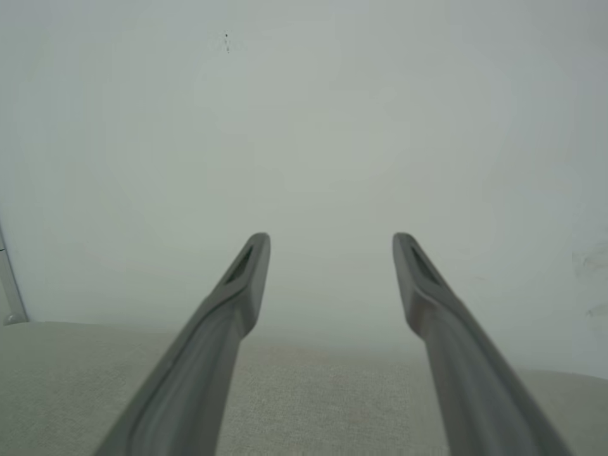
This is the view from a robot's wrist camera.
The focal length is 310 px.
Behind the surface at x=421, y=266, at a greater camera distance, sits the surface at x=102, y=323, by 77 cm.
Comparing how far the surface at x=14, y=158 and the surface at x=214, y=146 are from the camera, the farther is the surface at x=14, y=158.
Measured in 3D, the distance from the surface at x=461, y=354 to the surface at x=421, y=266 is 3 cm.
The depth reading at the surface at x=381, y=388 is 38 cm.
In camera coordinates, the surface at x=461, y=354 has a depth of 7 cm.
